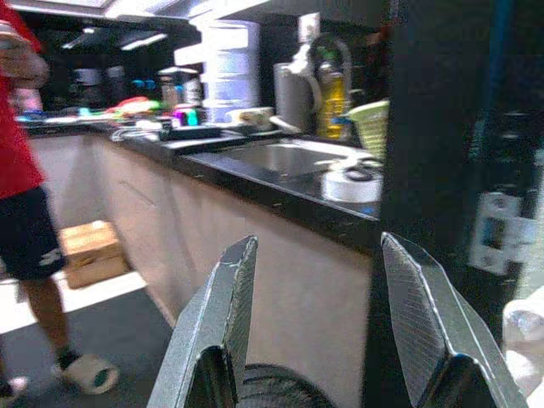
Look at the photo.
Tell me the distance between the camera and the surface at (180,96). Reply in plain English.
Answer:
Looking through the camera, the surface at (180,96) is about 54.1 inches away.
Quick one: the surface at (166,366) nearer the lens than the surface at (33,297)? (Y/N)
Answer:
Y
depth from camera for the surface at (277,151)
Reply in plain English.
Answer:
The depth of the surface at (277,151) is 38.4 inches.
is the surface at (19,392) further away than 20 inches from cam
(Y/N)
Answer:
Y
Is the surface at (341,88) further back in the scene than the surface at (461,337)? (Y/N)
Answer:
Y
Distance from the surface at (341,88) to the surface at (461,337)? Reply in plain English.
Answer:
From the surface at (461,337) to the surface at (341,88) it is 38.9 inches.
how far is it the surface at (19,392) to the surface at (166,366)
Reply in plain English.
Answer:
A straight line from the surface at (19,392) to the surface at (166,366) would be 54.0 inches long.
